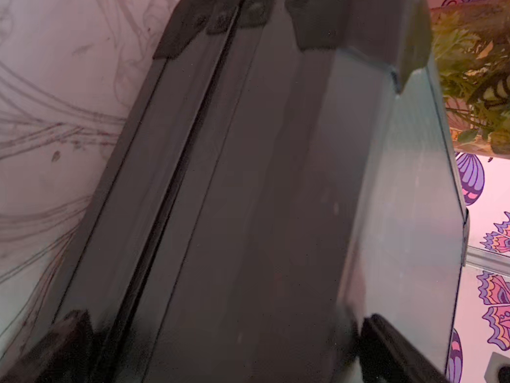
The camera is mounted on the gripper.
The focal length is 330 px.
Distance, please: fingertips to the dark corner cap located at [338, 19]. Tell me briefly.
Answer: The distance from the fingertips to the dark corner cap located at [338, 19] is 9 cm.
